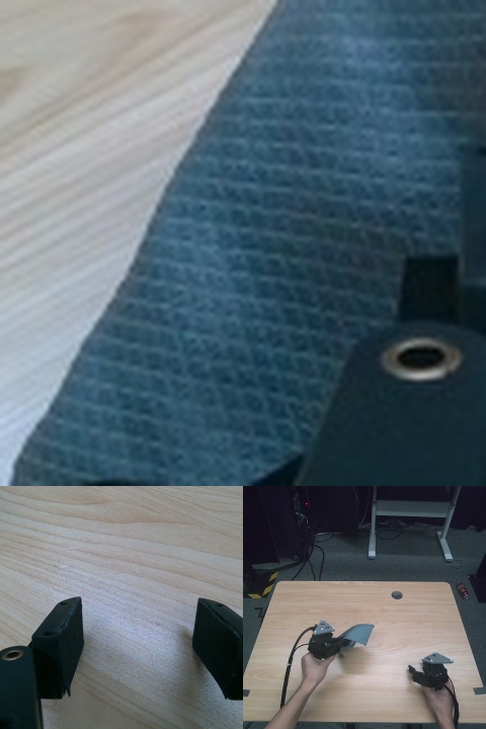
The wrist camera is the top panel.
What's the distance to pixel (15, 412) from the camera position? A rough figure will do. About 206 millimetres
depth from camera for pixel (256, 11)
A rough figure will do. About 261 millimetres
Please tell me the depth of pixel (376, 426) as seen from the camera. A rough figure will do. About 64 millimetres
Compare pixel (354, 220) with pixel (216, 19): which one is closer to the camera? Pixel (354, 220)
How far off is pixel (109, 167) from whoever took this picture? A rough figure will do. About 235 millimetres
